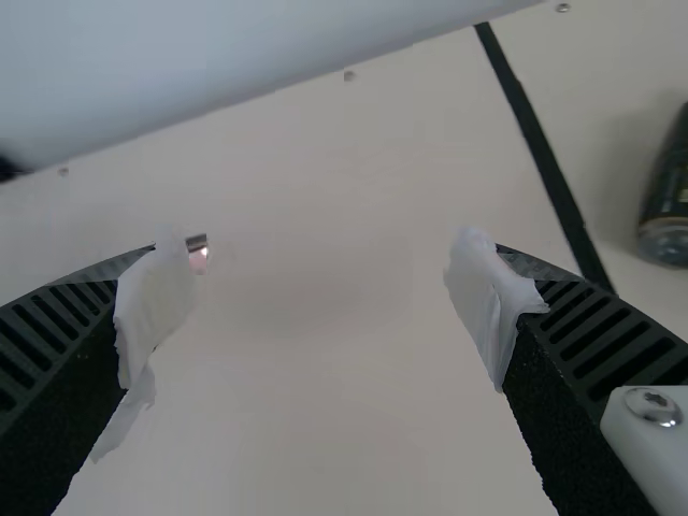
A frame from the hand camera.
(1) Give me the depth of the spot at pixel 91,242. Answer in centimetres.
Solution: The spot at pixel 91,242 is at a depth of 51.9 centimetres.
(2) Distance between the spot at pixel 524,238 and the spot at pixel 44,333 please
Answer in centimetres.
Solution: The real-world distance between the spot at pixel 524,238 and the spot at pixel 44,333 is approximately 37.1 centimetres.
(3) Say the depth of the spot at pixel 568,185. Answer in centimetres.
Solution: From the viewpoint of this photo, the spot at pixel 568,185 is 38.9 centimetres away.
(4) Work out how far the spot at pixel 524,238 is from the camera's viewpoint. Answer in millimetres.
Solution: In this image, the depth of the spot at pixel 524,238 is roughly 377 millimetres.
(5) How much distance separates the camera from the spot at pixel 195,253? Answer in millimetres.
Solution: The spot at pixel 195,253 is at a depth of 470 millimetres.
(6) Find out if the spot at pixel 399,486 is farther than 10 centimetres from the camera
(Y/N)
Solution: Y
